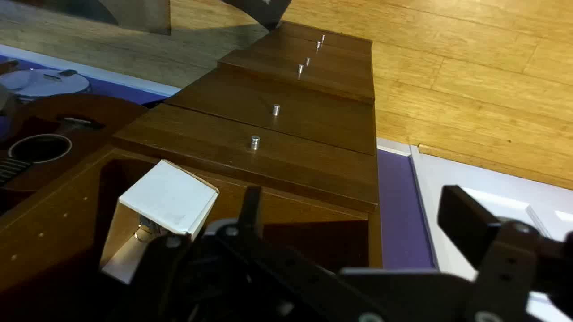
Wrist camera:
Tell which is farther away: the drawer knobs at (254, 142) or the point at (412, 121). the point at (412, 121)
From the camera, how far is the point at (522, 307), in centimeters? 7.3 cm
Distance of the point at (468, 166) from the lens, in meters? 1.423 m
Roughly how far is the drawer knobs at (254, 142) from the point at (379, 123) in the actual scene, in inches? 41.9 in
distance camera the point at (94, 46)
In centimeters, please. 151.1 cm
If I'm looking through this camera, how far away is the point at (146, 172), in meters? 0.431 m
